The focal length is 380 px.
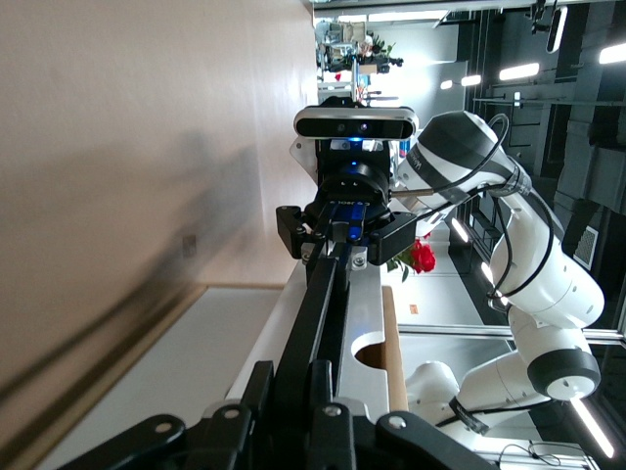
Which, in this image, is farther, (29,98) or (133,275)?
(133,275)

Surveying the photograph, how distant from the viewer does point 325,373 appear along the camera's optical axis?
5.79 inches

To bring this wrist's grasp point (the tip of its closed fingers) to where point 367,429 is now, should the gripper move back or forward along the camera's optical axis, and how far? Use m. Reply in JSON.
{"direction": "back", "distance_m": 0.048}

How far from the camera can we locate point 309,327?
17.3 centimetres

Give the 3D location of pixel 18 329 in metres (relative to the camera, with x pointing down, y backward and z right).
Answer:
(0.048, -0.200, -0.159)

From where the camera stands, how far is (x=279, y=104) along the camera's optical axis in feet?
2.580

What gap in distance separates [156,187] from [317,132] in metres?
0.148

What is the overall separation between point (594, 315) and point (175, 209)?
59.3cm

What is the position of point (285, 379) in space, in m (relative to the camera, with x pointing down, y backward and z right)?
(0.053, -0.143, -0.012)

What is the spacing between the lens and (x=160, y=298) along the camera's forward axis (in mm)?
339

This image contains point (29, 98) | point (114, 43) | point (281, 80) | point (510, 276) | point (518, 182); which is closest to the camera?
point (29, 98)

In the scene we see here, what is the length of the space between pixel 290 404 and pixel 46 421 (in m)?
0.175

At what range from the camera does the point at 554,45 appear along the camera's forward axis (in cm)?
119.2

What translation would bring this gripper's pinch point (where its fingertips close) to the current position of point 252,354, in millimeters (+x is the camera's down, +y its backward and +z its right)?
(4, -53, -26)

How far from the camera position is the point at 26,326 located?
0.205 metres

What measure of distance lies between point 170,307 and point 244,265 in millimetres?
215

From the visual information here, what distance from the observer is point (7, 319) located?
19.4 cm

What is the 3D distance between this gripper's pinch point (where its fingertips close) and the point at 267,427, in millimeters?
34

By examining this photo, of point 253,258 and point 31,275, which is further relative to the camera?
point 253,258

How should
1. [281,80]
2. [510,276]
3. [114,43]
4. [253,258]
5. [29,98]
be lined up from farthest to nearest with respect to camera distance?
[281,80] > [253,258] > [510,276] > [114,43] > [29,98]

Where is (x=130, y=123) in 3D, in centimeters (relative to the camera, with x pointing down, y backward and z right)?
(-9.0, -29.3, -14.5)

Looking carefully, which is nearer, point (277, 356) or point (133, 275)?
point (277, 356)

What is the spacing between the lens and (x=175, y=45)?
14.20 inches

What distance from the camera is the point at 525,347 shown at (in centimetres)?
61.1

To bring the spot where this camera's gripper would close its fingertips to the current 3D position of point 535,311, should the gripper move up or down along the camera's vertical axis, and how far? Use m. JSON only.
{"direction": "down", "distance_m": 0.045}

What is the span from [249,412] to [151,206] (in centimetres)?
25.0
